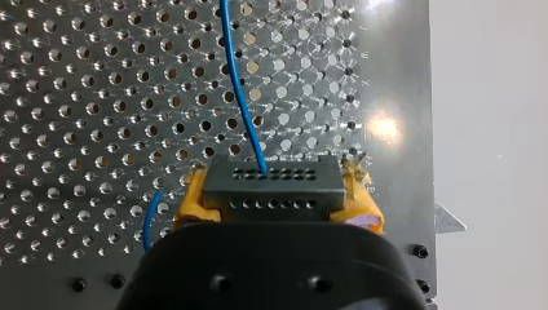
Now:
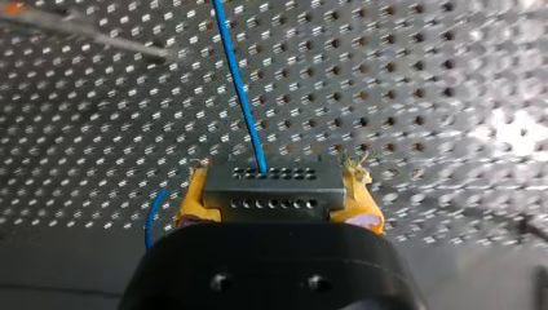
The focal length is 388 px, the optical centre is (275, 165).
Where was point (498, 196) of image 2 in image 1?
hidden
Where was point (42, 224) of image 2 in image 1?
out of view
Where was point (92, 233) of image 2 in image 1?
out of view
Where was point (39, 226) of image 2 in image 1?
out of view
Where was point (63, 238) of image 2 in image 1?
out of view
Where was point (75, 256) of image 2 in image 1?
out of view
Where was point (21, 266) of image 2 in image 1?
out of view
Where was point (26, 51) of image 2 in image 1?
out of view
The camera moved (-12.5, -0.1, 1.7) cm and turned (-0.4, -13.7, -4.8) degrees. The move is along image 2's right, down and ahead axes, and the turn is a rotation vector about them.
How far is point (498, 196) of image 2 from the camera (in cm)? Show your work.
In image 1: hidden, so can't triangulate
Depth by eye ≈ 29.4 cm
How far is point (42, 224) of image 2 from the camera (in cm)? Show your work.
In image 1: out of view, so can't triangulate
Depth by eye ≈ 38.6 cm
